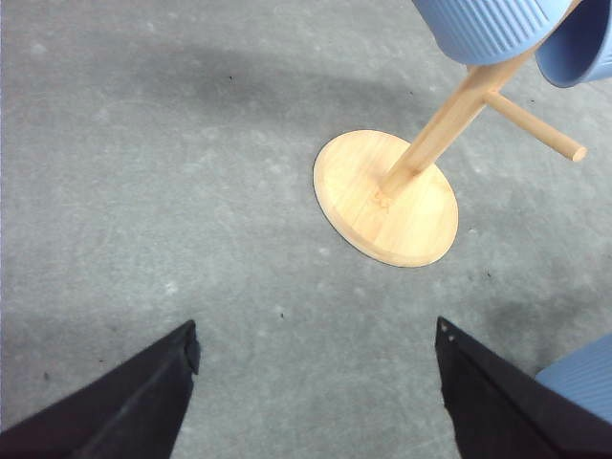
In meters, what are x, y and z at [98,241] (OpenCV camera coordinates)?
(-0.150, 0.009, 0.298)

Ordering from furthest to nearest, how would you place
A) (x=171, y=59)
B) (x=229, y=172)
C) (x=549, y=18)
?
1. (x=171, y=59)
2. (x=229, y=172)
3. (x=549, y=18)

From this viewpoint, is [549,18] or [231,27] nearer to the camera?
[549,18]

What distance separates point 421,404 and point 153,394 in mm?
272

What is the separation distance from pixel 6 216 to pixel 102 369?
12.1cm

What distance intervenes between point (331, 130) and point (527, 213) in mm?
246

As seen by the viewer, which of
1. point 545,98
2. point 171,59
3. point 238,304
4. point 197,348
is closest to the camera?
point 197,348

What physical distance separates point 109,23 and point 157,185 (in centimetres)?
18.6

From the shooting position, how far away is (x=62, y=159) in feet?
1.049

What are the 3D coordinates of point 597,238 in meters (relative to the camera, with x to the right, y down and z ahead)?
(0.335, 0.012, 0.525)

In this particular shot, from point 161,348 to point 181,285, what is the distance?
0.206 meters

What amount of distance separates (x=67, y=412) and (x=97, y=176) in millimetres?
279

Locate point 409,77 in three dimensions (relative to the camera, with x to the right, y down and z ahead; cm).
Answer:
(11.6, -19.1, 55.2)

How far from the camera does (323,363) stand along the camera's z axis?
313mm

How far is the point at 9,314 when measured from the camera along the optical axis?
0.256 m

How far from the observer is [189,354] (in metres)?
0.115

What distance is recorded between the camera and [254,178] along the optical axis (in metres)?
0.377

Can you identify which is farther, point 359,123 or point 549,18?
point 359,123

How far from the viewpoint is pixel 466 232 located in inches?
17.47

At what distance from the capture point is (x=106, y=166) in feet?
1.082

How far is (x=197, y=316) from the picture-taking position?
298mm

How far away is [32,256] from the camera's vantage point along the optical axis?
278 millimetres
